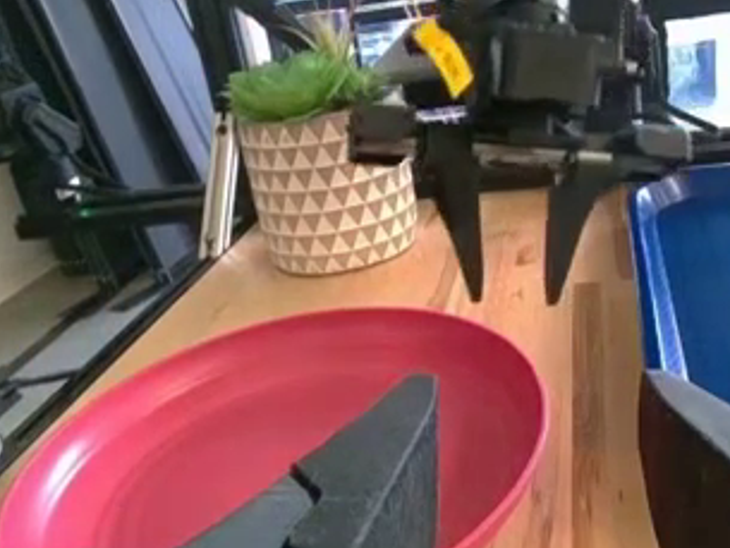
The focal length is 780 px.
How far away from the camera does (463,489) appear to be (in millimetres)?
349

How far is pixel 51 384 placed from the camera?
58.4 cm

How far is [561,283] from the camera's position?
1.329 ft

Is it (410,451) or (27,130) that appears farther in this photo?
(27,130)

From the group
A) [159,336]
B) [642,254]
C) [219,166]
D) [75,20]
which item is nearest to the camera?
[642,254]

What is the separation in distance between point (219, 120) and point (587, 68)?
479 mm

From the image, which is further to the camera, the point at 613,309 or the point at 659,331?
the point at 613,309

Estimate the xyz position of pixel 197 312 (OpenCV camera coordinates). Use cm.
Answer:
(-12.5, 2.9, 62.0)

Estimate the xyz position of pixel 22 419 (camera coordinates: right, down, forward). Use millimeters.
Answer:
(-205, 89, 506)

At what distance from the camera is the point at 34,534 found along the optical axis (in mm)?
360

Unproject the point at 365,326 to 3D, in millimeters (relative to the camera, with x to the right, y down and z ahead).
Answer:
(2, 32, 474)

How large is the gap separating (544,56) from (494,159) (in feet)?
0.283

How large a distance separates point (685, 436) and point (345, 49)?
0.597 meters

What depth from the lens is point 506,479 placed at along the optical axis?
33.3 centimetres

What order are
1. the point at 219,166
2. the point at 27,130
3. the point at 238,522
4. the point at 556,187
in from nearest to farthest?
the point at 238,522 → the point at 556,187 → the point at 219,166 → the point at 27,130

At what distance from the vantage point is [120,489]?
1.344 ft

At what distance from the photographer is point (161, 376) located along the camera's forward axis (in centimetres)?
45.6

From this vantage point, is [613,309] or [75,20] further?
[75,20]

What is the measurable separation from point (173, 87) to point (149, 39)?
0.173 metres

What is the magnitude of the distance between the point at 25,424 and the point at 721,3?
3.218 feet

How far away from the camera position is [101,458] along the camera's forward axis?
42.1 cm

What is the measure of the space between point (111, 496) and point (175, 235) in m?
0.535

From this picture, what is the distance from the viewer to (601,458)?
36.2 cm
